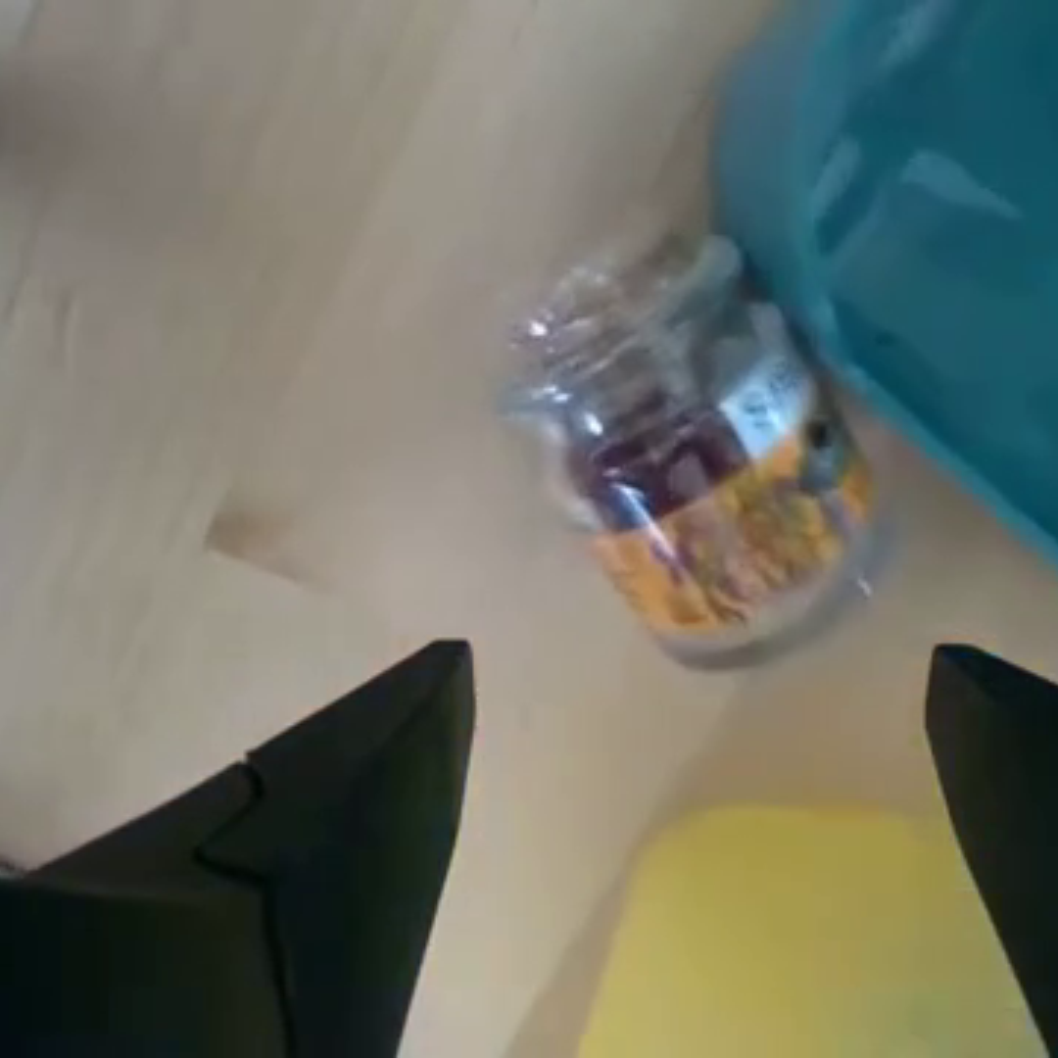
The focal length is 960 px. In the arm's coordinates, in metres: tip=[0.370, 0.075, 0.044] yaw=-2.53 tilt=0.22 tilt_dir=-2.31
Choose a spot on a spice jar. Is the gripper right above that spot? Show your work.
Spice jar: at (706, 468)
Going straight down, the gripper lands at: (668, 614)
Error right in the picture: about 0.004 m
Error up in the picture: about 0.021 m
Picture right, in the arm's axes = (cos(yaw), sin(yaw)) = (cos(-2.53), sin(-2.53)) = (-0.819, -0.574)
Picture up, in the arm's axes = (-sin(yaw), cos(yaw)) = (0.574, -0.819)
Move = error right * picture right + error up * picture up = 0.004 * (-0.819, -0.574) + 0.021 * (0.574, -0.819) = (0.009, -0.019) m
New position = tip + move = (0.370, 0.075) + (0.009, -0.019) = (0.379, 0.056) m
Length of the move = sqrt(0.009^2 + (-0.019)^2) = 0.021 m
Lined up (within 0.02 m)? 0.021 >= 0.02, so no
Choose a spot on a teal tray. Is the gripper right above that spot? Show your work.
Teal tray: at (994, 157)
Going straight down, the gripper lands at: (668, 614)
Error right in the picture: about 0.062 m
Error up in the picture: about 0.060 m
Picture right, in the arm's axes = (cos(yaw), sin(yaw)) = (cos(-2.53), sin(-2.53)) = (-0.819, -0.574)
Picture up, in the arm's axes = (-sin(yaw), cos(yaw)) = (0.574, -0.819)
Move = error right * picture right + error up * picture up = 0.062 * (-0.819, -0.574) + 0.060 * (0.574, -0.819) = (-0.016, -0.085) m
New position = tip + move = (0.370, 0.075) + (-0.016, -0.085) = (0.354, -0.010) m
Length of the move = sqrt((-0.016)^2 + (-0.085)^2) = 0.086 m
Lined up (within 0.02 m)? 0.086 >= 0.02, so no
